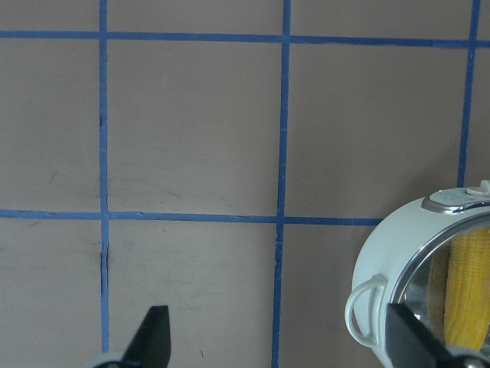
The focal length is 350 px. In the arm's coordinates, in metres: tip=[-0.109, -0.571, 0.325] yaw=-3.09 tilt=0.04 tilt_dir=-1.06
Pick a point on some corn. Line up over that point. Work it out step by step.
Corn: at (467, 314)
Spot straight below the gripper: (260, 210)
Gap right in the image ≈ 0.231 m
Gap up in the image ≈ -0.109 m
Image right, in the arm's axes = (cos(yaw), sin(yaw)) = (cos(-3.09), sin(-3.09)) = (-0.999, -0.052)
Image up, in the arm's axes = (-sin(yaw), cos(yaw)) = (0.052, -0.999)
Move = gap right × image right + gap up × image up = 0.231 × (-0.999, -0.052) + (-0.109) × (0.052, -0.999) = (-0.236, 0.097) m
Target = tip + move = (-0.109, -0.571) + (-0.236, 0.097) = (-0.345, -0.474) m
Length of the move = √((-0.236)² + 0.097²) = 0.255 m
Lined up before moving (within 0.02 m)? 0.255 ≥ 0.02, so no
